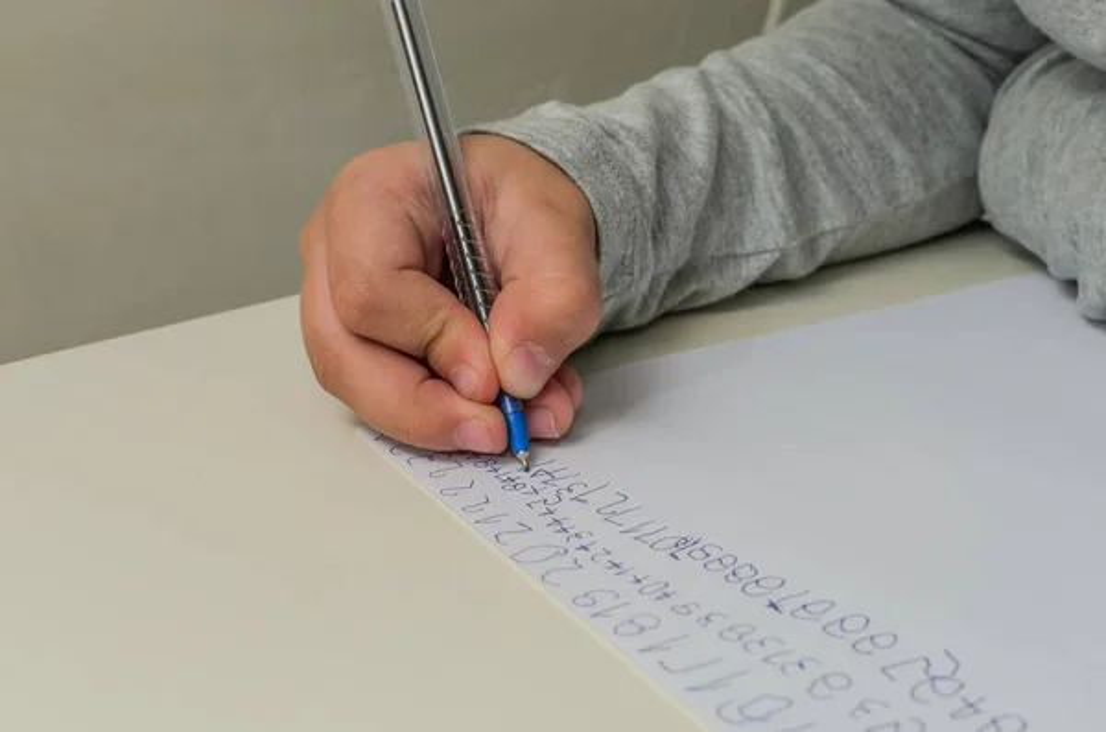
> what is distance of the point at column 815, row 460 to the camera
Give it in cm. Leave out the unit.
45.6
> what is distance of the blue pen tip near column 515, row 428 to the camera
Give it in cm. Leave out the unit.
46.8
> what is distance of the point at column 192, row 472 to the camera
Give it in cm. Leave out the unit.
47.4
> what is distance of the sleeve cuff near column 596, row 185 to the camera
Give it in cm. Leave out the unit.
51.6
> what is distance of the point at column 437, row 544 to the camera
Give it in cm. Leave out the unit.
43.3
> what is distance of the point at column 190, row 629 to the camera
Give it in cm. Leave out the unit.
40.7
